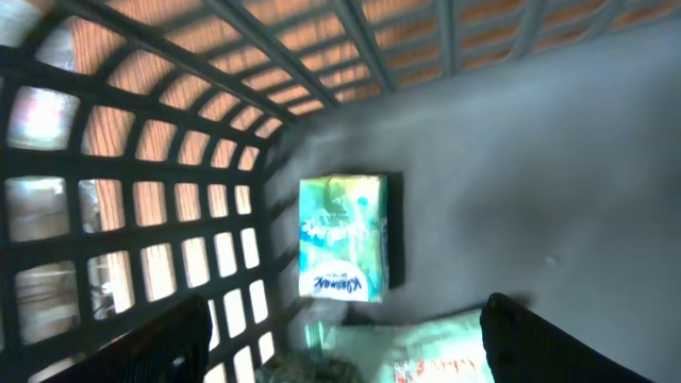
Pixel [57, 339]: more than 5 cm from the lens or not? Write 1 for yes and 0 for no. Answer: 1
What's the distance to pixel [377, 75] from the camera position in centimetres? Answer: 18.4 cm.
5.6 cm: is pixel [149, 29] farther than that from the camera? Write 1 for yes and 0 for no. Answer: 1
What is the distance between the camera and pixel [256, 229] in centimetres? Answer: 23.6 cm.
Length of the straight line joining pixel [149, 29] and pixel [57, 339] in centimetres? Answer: 11.6 cm.
